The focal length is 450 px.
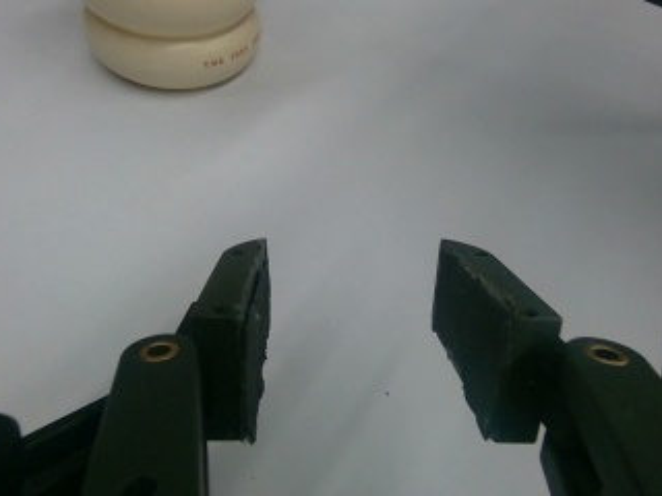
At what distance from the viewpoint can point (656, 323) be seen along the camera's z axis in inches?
8.81

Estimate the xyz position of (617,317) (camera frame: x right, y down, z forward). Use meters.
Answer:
(0.139, 0.034, 0.222)

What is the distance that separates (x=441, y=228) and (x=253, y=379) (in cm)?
17.3

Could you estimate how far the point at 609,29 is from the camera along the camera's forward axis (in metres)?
0.385

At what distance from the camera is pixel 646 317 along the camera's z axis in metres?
0.225

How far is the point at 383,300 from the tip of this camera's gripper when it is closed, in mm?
95

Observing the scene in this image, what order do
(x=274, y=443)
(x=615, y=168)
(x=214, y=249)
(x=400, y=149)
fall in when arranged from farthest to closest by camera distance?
(x=615, y=168) > (x=400, y=149) > (x=214, y=249) > (x=274, y=443)

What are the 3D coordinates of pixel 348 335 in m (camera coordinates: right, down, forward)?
(0.007, 0.038, 0.194)

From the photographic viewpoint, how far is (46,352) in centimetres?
16.9

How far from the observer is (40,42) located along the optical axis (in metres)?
0.267

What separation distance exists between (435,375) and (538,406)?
4.61 inches

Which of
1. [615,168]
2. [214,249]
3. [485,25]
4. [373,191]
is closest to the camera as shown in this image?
[214,249]

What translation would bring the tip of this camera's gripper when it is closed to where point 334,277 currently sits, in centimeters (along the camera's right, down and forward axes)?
(-0.4, 0.6, 9.5)

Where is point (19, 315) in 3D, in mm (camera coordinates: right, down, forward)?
(-126, 27, 175)

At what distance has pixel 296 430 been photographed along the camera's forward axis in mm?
169

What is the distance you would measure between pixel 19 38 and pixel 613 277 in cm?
36.7

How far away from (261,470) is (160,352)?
10.9cm

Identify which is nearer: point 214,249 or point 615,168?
point 214,249

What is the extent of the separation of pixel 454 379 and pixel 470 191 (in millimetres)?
111

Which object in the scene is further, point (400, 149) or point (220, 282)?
point (400, 149)

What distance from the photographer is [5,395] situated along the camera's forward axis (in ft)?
0.520

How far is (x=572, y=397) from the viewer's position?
0.219ft

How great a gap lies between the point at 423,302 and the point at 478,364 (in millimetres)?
127

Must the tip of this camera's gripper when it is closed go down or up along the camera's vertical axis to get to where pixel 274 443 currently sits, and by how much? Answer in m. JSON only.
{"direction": "down", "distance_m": 0.065}

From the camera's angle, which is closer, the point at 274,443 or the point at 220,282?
the point at 220,282

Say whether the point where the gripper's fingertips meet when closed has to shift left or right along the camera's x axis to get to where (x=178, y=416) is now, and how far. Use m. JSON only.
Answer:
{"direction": "left", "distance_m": 0.025}

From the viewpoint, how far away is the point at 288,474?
0.160m
